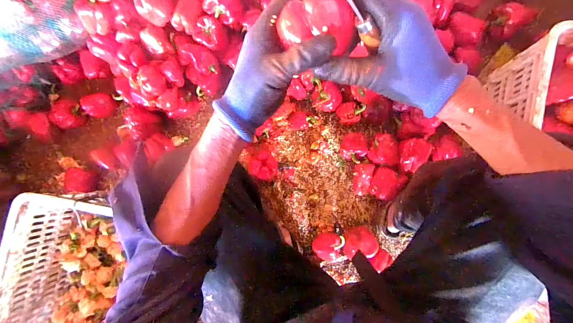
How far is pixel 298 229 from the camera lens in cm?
82.1

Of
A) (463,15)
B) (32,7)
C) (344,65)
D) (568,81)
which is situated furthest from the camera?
(463,15)

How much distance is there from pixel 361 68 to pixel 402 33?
4.6 centimetres

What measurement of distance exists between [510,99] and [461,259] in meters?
0.483

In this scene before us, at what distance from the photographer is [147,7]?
68.0cm

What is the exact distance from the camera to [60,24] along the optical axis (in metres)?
0.711

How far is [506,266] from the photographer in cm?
32.2

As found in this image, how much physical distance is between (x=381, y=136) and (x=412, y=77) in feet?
1.691

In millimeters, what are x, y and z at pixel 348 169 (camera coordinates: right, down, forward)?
(193, 26, 821)

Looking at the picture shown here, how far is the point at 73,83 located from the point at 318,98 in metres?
0.815

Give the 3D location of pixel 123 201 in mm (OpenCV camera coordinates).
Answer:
(-188, 46, 307)

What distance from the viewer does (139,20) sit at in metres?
0.762

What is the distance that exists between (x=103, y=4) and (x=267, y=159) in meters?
0.600

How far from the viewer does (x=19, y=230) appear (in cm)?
58.8

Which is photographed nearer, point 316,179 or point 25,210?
point 25,210

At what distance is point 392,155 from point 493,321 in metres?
0.435

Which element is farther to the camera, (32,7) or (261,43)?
(32,7)

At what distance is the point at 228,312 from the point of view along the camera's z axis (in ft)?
1.305

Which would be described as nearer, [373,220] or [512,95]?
[512,95]

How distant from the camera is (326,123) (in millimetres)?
837

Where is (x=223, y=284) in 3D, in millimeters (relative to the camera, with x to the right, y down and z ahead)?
(-92, 181, 391)

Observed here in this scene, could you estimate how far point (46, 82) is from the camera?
2.810ft

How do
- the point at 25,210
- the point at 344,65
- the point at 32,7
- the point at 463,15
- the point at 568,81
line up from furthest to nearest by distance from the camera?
the point at 463,15 > the point at 32,7 > the point at 25,210 > the point at 568,81 > the point at 344,65
